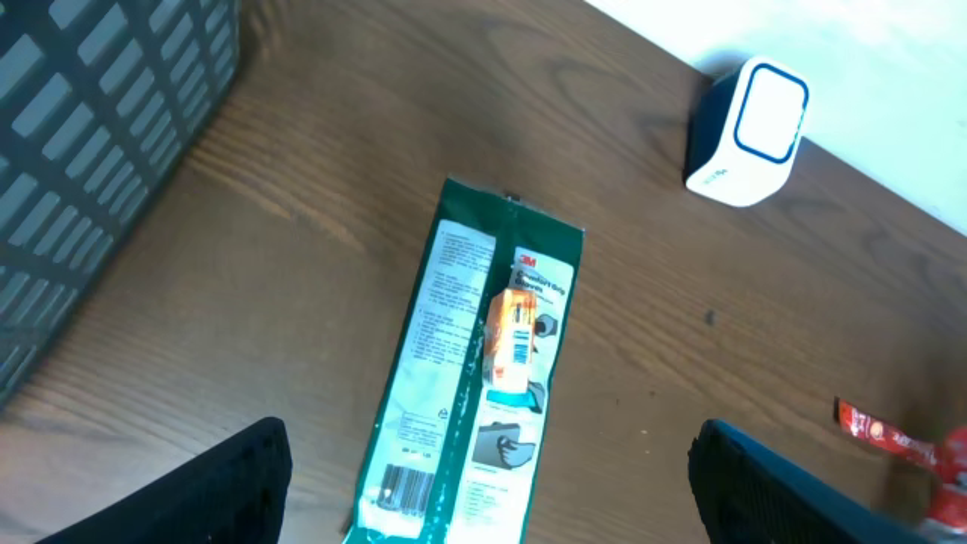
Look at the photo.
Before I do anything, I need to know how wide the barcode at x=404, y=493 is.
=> 3.4 cm
